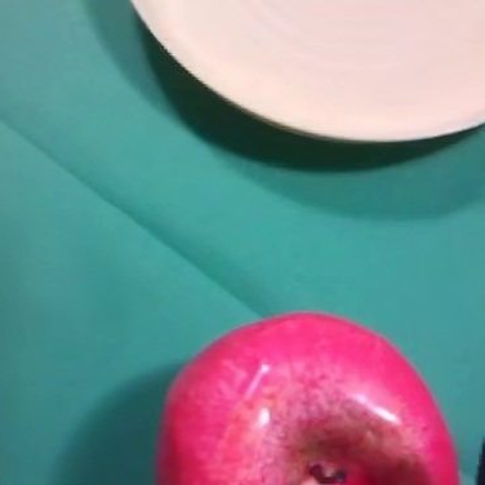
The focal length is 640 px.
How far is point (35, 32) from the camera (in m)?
0.234
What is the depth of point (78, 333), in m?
0.210
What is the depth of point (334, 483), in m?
0.136
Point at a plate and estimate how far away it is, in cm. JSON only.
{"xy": [341, 70], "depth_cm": 22.7}
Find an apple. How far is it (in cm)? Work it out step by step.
Location: (310, 480)
Edges: (156, 466), (457, 466)
Apparent size = 457 − 156 = 301 px
Physical size ≈ 6.7 cm
Depth = focal length × physical size ÷ apparent size = 640 × 6.7 ÷ 301 = 14.2 cm
